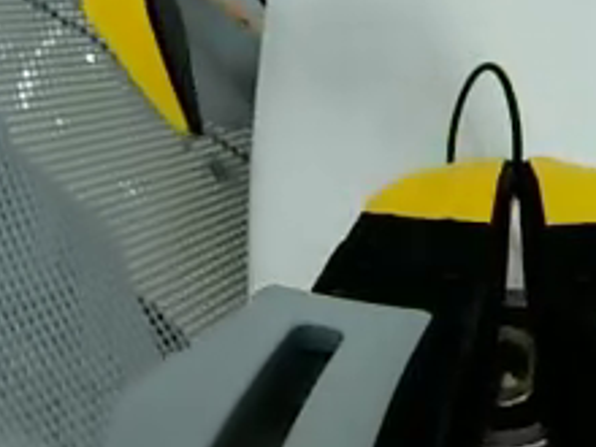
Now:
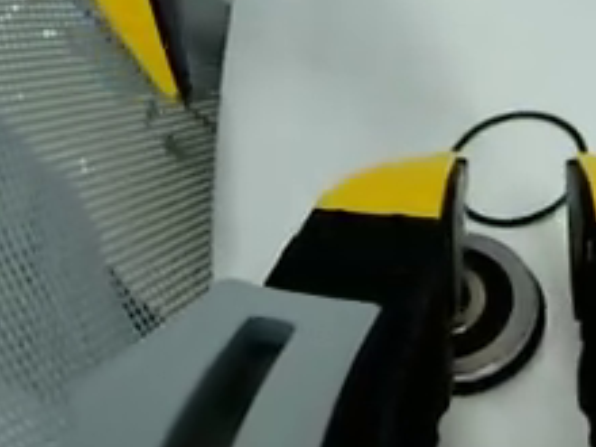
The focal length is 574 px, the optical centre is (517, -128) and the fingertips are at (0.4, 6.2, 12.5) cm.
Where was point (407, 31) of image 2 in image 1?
[440, 50]
